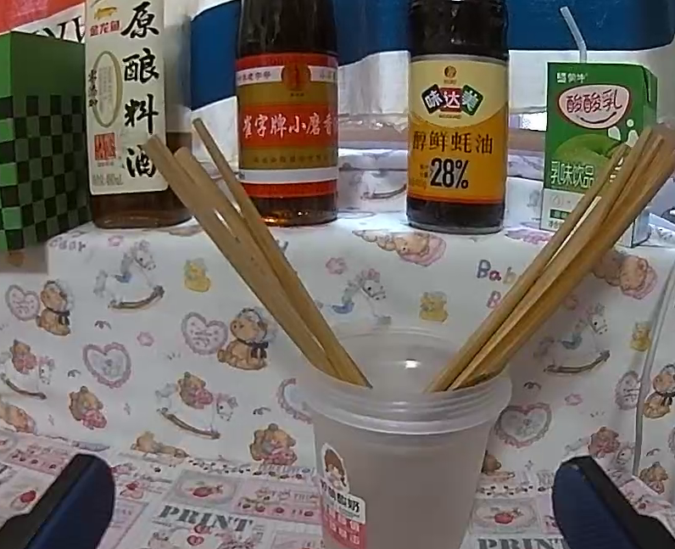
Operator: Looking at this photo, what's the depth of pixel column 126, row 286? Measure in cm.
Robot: I'd say 29.2 cm.
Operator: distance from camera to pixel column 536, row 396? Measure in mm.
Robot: 285 mm from the camera.
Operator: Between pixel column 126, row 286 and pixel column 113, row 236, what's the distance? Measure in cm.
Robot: Looks like 3.2 cm.
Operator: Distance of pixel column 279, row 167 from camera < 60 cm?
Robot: Yes.
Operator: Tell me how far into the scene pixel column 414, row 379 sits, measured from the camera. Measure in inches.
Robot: It's about 10.5 in away.
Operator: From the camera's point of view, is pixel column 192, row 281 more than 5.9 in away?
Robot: Yes.
